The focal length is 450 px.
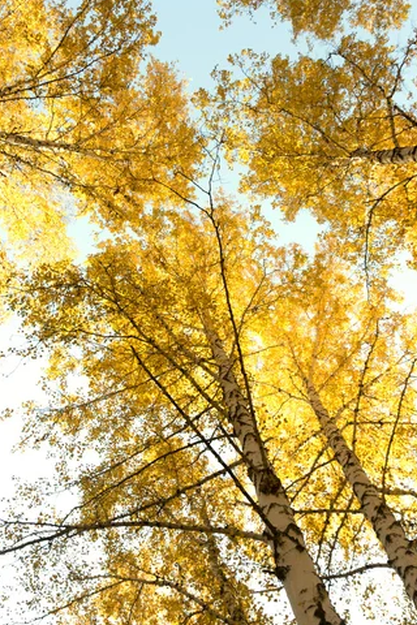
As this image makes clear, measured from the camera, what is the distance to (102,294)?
3130 mm

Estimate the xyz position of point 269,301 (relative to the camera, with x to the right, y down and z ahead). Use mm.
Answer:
(736, -142, 5436)

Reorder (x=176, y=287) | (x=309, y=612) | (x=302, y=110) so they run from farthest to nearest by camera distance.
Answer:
1. (x=302, y=110)
2. (x=176, y=287)
3. (x=309, y=612)

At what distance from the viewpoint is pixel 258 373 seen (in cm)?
707

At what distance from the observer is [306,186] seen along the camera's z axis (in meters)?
6.12

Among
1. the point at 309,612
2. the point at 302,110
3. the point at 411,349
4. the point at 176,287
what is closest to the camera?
the point at 309,612

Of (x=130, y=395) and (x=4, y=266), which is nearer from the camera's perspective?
(x=130, y=395)

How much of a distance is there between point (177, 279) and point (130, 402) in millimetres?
1446

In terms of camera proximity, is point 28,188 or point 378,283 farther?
point 28,188

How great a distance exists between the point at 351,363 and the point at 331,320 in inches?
29.6

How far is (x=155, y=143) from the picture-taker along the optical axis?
6.11 m

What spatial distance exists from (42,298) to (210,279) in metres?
2.87

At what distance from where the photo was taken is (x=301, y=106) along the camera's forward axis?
5.57 metres

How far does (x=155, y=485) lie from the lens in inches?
201

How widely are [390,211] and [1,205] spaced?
264 inches

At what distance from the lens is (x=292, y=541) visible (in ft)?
9.14

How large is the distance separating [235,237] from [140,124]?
3.00 meters

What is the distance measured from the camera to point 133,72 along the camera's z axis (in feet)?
18.5

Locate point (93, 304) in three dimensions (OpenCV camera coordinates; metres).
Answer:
(-0.93, -0.07, 3.60)

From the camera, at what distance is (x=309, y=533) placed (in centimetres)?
575

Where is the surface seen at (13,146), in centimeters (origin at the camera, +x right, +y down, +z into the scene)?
(-271, -232, 603)

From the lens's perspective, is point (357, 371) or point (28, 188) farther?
point (28, 188)

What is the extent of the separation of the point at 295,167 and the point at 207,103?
1580 millimetres
